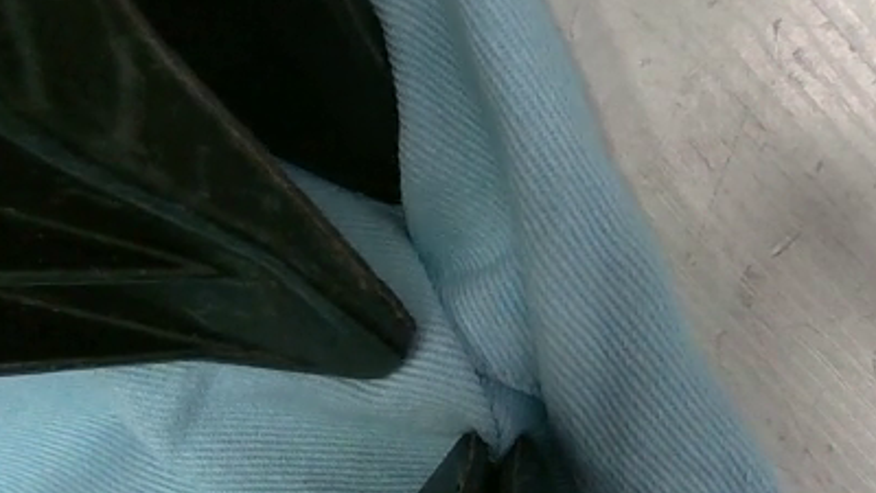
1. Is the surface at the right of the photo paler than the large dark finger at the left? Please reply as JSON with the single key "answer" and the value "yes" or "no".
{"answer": "yes"}
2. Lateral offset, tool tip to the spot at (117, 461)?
7.8 cm to the left
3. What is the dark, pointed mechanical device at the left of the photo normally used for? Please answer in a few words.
Grasping and holding objects
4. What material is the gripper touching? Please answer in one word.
Fabric
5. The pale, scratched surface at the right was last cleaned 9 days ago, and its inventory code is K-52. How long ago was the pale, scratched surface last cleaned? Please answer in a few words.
9 days ago
